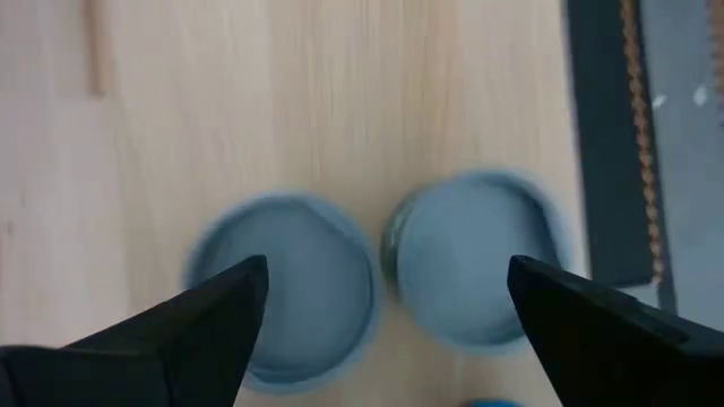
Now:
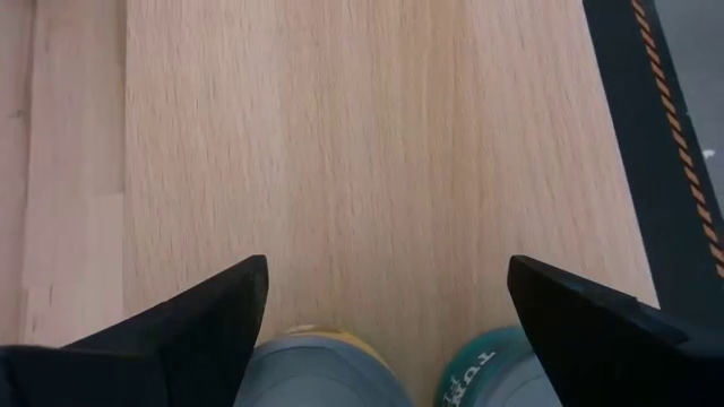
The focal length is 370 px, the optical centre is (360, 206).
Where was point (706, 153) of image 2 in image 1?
[657, 101]
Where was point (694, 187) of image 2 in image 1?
[640, 133]
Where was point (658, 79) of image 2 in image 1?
[626, 24]
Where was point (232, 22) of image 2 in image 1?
out of view
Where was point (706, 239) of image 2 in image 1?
[642, 181]
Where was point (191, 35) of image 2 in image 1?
out of view
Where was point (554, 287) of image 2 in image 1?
on the gripper
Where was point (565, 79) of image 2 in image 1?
out of view
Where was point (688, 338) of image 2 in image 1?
on the gripper
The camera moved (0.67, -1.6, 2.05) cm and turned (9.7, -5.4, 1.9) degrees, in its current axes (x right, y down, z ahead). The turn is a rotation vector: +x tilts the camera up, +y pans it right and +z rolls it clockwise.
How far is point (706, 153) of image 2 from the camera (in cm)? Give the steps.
In image 1: (657, 101)
Lens distortion: small
With the camera's turn undone = (657, 101) rotated by (-9.7, 5.4, -1.9) degrees = (704, 150)
Shift in y = 150 - 153 = -3 px, too small to triangulate
Estimated depth ~ 123.3 cm
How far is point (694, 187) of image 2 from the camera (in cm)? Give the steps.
In image 1: (640, 133)
Lens distortion: small
With the camera's turn undone = (640, 133) rotated by (-9.7, 5.4, -1.9) degrees = (690, 183)
Shift in x = 690 - 694 = -4 px, too small to triangulate
Estimated depth ~ 120.2 cm
